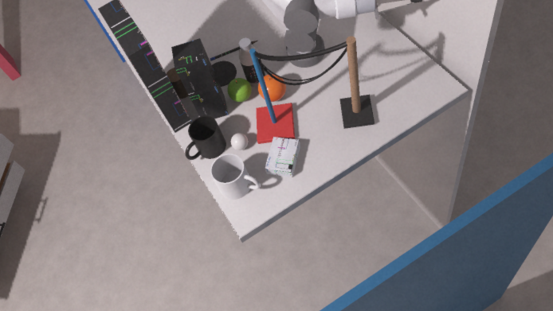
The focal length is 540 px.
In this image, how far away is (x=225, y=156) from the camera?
1.251 meters

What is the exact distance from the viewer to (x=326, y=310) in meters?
0.924

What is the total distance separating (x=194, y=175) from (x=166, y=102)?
1125mm

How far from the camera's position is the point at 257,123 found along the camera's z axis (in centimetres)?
136.0

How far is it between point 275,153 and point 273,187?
0.082 m

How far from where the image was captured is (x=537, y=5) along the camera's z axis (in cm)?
255.5

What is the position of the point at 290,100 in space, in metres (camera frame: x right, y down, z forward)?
(0.036, -0.143, 1.397)

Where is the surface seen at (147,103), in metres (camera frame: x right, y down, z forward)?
(-0.648, -0.265, 2.674)

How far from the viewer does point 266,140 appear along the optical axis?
133.2 cm

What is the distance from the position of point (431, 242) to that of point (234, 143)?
55.0 cm

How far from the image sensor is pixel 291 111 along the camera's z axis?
1360mm

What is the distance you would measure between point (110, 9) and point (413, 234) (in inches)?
55.73

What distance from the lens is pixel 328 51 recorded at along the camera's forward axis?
113.6 cm

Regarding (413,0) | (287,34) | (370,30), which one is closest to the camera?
(413,0)

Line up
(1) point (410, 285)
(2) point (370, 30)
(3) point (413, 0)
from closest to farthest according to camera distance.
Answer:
(1) point (410, 285)
(3) point (413, 0)
(2) point (370, 30)

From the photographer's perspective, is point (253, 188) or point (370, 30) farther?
point (370, 30)

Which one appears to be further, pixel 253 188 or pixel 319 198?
pixel 319 198

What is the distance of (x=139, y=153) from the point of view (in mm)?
2524

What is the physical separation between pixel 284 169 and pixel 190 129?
254 millimetres

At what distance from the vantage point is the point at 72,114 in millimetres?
2727

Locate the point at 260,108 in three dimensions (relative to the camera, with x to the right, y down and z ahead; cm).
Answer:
(-4.2, -12.1, 138.2)

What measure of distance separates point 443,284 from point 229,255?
1118 millimetres
